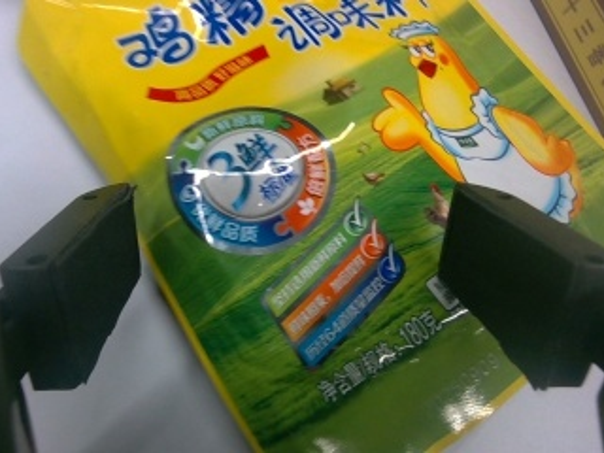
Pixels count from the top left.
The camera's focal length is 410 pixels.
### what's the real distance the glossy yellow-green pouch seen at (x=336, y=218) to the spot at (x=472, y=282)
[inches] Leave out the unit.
1.3

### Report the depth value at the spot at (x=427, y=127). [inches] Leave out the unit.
4.8

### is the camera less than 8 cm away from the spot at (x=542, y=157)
no

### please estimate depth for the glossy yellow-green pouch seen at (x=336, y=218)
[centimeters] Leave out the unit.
10.3

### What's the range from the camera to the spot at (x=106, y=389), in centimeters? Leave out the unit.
9.8

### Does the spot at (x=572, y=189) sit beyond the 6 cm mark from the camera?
yes

